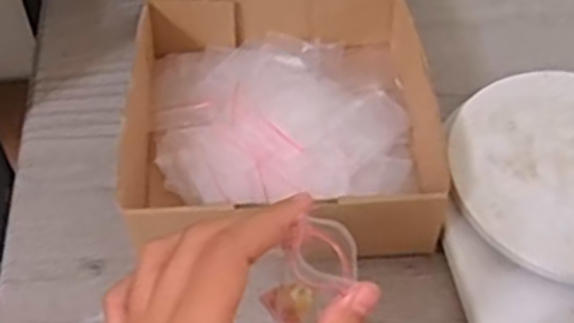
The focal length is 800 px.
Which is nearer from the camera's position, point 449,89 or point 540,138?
point 540,138

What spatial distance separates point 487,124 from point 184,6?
0.198m

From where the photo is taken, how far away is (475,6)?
565 millimetres

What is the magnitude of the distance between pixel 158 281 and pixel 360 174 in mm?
186

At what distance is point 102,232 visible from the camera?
0.449 m

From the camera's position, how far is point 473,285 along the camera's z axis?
407 millimetres

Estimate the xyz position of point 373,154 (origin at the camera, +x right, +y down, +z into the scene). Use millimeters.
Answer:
(49, -4, 460)

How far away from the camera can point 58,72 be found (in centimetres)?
52.3

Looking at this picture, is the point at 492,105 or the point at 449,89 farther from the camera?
the point at 449,89

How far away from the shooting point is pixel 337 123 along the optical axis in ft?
1.527

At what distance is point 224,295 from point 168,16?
0.272 metres

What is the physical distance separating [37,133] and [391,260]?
23.0cm

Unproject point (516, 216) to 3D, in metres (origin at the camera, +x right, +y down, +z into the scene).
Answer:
(0.117, 0.028, 0.414)

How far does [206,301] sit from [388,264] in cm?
18.8

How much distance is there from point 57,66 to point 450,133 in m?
0.260

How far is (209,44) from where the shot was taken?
0.517m

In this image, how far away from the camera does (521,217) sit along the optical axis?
1.356 feet

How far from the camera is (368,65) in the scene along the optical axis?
506 millimetres

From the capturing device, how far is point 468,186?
425 millimetres

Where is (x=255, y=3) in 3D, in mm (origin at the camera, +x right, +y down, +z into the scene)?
(-20, -100, 501)
